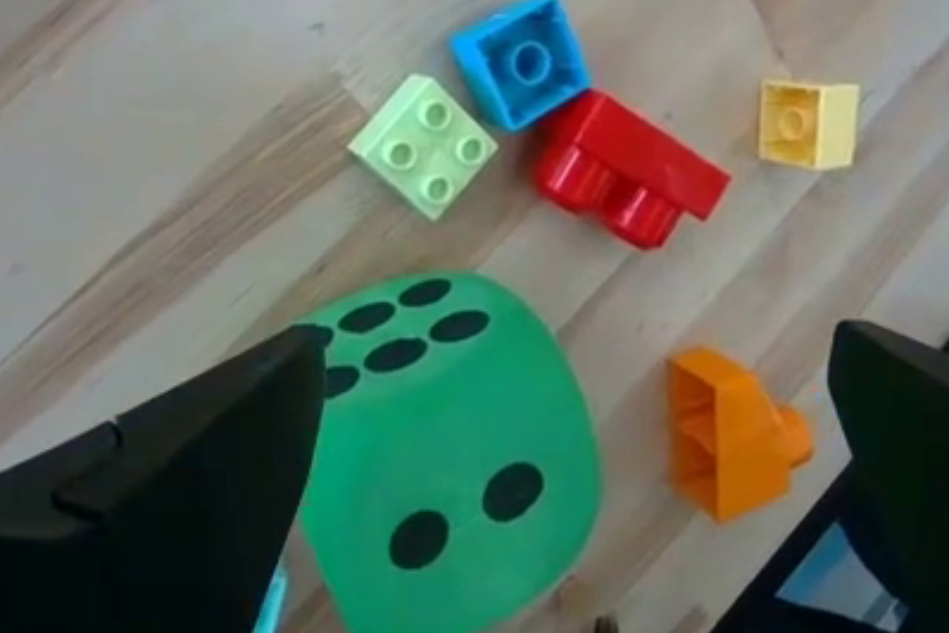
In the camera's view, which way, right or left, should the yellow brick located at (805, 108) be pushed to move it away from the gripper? right
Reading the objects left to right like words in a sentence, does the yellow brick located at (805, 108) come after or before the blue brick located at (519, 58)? after
